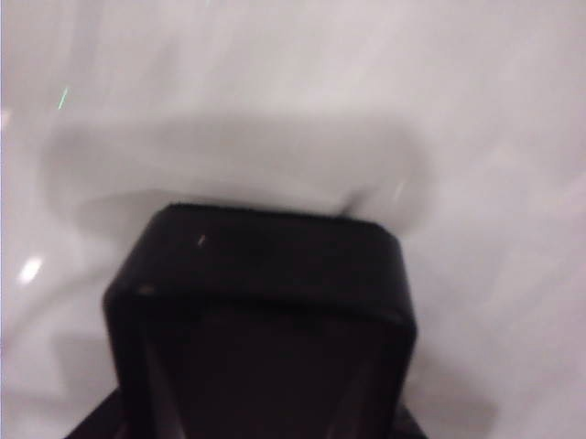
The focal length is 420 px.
Depth to point <76, 157>, please. Roughly is fine. -> approximately 9 cm
does the camera sit more than 5 cm from point <26, 195>
Return a boolean. -> true
Work out how far point <27, 39> is from the camera's viewpoint. Roughly is fine. -> approximately 8 cm
Distance of point <31, 57> from the lens? Roughly is fine. -> approximately 8 cm
So how far away from us is point <23, 88> in this picture? Roughly is fine. -> approximately 8 cm
What's the distance from my viewpoint to point <16, 117>? Roughly is fine. -> approximately 8 cm
What's the range from the camera to point <44, 129>? Roughly is fine. -> approximately 9 cm
